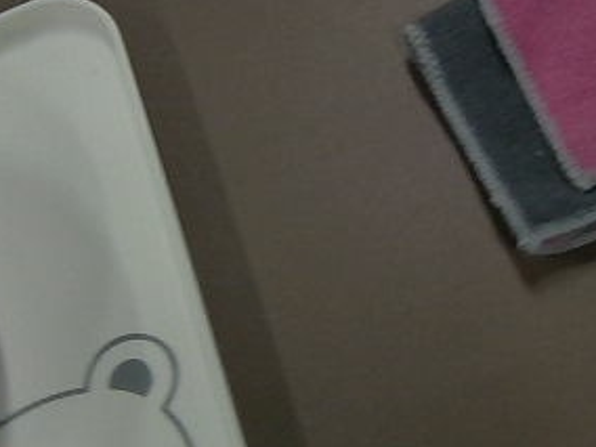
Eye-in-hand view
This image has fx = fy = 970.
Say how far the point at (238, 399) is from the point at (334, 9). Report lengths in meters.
About 0.161 m apart.
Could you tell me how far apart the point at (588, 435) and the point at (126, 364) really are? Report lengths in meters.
Around 0.171 m.
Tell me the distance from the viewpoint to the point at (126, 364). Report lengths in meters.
Close to 0.372 m.
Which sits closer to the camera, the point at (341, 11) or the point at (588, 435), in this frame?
It looks like the point at (588, 435) is nearer.
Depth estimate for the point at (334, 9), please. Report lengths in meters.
I'd estimate 0.395 m.
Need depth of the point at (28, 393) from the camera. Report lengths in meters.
Looks like 0.374 m.
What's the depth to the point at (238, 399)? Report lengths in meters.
About 0.362 m from the camera.
